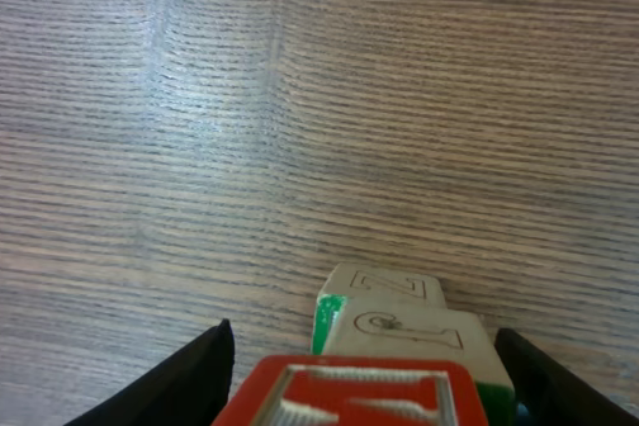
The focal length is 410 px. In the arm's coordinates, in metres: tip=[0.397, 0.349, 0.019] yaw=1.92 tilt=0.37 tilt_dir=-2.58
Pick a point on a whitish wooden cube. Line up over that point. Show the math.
Whitish wooden cube: pixel (356, 280)
Where the gripper would land: (370, 304)
Gap right in the picture ≈ -0.003 m
Gap up in the picture ≈ 0.012 m
Picture right, in the arm's axes = (cos(yaw), sin(yaw)) = (cos(1.92), sin(1.92)) = (-0.342, 0.940)
Picture up, in the arm's axes = (-sin(yaw), cos(yaw)) = (-0.940, -0.342)
Move = gap right * picture right + gap up * picture up = -0.003 * (-0.342, 0.940) + 0.012 * (-0.940, -0.342) = (-0.010, -0.007) m
Target = tip + move = (0.397, 0.349) + (-0.010, -0.007) = (0.387, 0.342) m
Length of the move = sqrt((-0.010)^2 + (-0.007)^2) = 0.012 m
Already lined up (within 0.02 m)? 0.012 < 0.02, so yes
